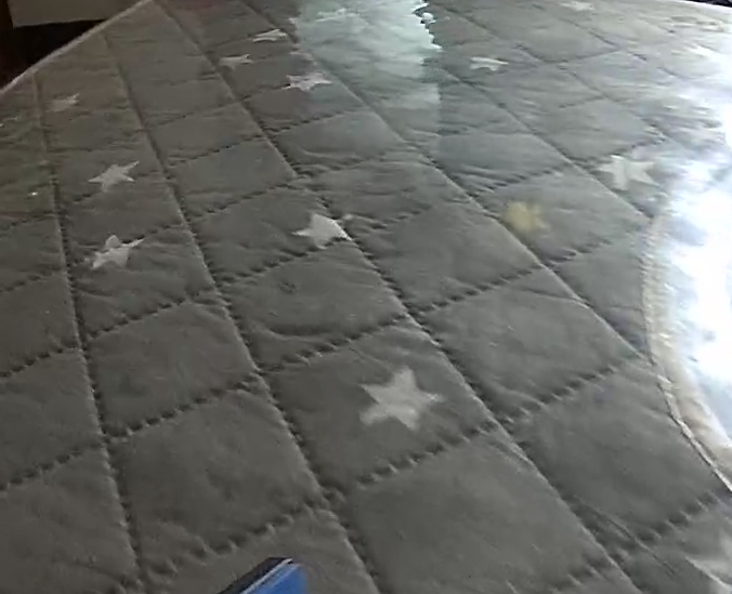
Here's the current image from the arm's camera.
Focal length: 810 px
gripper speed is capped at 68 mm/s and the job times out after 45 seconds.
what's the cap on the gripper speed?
68 mm/s
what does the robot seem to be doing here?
it's hard to tell, but the camera seems to be moving over a quilted surface with nothing clearly being handled.
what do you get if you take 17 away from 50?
33
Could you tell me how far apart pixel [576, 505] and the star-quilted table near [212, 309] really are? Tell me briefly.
Straight line: 5.7 inches.
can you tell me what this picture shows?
a grey quilted cloth with pale stars covers most of the view, with a bright shiny area on the right and a bit of something blue at the bottom.
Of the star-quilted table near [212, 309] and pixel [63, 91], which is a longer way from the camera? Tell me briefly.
It would be pixel [63, 91].
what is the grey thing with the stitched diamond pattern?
it's a quilted cloth or cover with stars printed on it.
